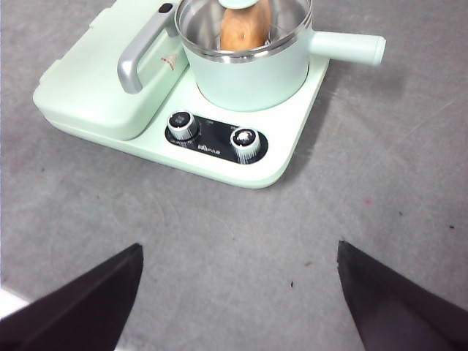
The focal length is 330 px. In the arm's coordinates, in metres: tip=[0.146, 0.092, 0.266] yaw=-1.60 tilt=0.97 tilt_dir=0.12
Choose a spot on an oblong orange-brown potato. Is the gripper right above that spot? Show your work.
Oblong orange-brown potato: pixel (243, 29)
Spot straight below the gripper: (290, 342)
Offset right in the image ≈ -0.019 m
Offset up in the image ≈ 0.306 m
Image right, in the arm's axes = (cos(yaw), sin(yaw)) = (cos(-1.60), sin(-1.60)) = (-0.029, -1.000)
Image up, in the arm's axes = (-sin(yaw), cos(yaw)) = (1.000, -0.029)
Move = offset right * image right + offset up * image up = -0.019 * (-0.029, -1.000) + 0.306 * (1.000, -0.029) = (0.307, 0.010) m
Goal = tip + move = (0.146, 0.092) + (0.307, 0.010) = (0.453, 0.102) m
Length of the move = sqrt(0.307^2 + 0.010^2) = 0.307 m
Lined up (within 0.02 m)? 0.307 >= 0.02, so no
